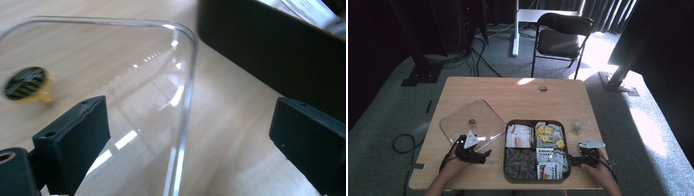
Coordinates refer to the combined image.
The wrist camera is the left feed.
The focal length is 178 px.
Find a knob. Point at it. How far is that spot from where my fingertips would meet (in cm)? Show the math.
Where the fingertips would meet: at (188, 109), depth ≈ 11.4 cm
Knob: at (29, 84), depth ≈ 13.6 cm
Forward = object depth - fingertip depth = 13.6 - 11.4 = 2.2 cm
Right of the fingertips ≈ -12.1 cm
Down from the fingertips ≈ -1.8 cm
Straight-line distance = √(forward² + right² + down²) = √(2.2² + (-12.1)² + (-1.8)²) = 12.4 cm
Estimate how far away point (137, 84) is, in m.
0.169
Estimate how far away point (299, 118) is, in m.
0.072
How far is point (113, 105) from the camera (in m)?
0.158
